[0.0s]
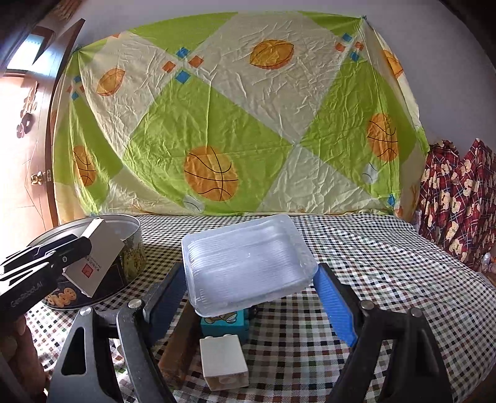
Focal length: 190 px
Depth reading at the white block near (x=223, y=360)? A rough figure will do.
11 centimetres.

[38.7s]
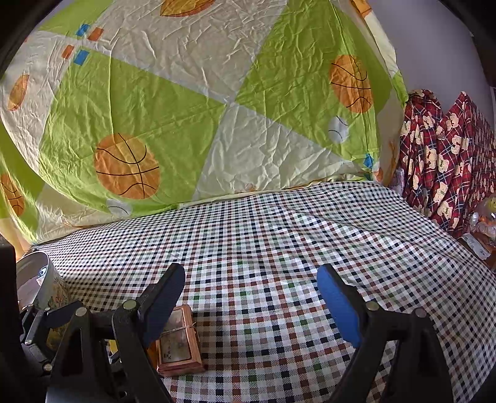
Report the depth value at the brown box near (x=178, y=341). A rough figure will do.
13 centimetres.

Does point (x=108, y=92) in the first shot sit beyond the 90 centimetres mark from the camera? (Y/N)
N.

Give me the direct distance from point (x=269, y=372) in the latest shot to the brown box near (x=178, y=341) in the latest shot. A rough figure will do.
8 centimetres.

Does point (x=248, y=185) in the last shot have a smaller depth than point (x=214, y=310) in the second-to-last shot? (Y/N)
N.

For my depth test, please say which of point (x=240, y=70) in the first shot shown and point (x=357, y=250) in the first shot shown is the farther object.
Point (x=240, y=70) in the first shot shown.

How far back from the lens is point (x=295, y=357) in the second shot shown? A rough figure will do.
12 centimetres.

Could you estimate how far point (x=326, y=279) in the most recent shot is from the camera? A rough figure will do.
10 centimetres.

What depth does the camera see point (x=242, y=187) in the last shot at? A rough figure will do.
42 centimetres.

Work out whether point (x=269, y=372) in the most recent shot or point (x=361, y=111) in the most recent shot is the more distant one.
Point (x=361, y=111) in the most recent shot.

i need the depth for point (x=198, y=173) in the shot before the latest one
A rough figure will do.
51 centimetres.

